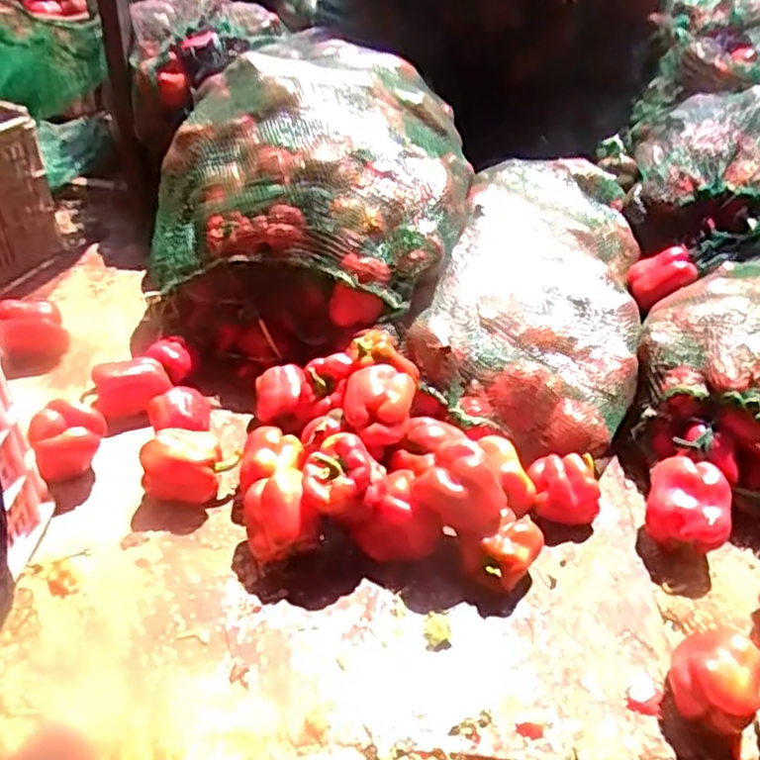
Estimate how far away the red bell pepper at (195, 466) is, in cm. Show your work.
Endpoints: (139, 459), (239, 459)
Actual size ≈ 13.7 cm
Apparent size = 239 − 139 = 100 px
Focal length ≈ 720 px
Distance from the camera = focal length × actual size ÷ apparent size = 720 × 13.7 ÷ 100 = 98.6 cm
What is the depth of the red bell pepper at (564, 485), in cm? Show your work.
Endpoints: (528, 476), (597, 477)
Actual size ≈ 9.6 cm
Apparent size = √((597 − 528)² + (477 − 476)²) = 69 px
Distance from the camera = focal length × actual size ÷ apparent size = 720 × 9.6 ÷ 69 = 100.2 cm
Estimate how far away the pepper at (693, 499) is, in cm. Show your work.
Endpoints: (687, 457), (687, 548)
Actual size ≈ 12.4 cm
Apparent size = 548 − 457 = 91 px
Distance from the camera = focal length × actual size ÷ apparent size = 720 × 12.4 ÷ 91 = 98.1 cm
